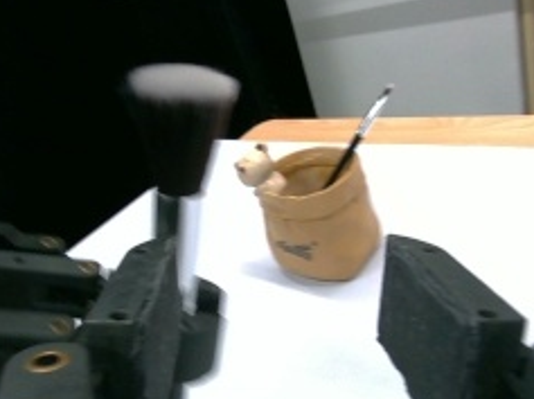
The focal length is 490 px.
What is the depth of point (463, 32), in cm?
133.8
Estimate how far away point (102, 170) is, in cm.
116.3
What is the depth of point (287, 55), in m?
1.507
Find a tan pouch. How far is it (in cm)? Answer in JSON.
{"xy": [323, 226], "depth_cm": 32.7}
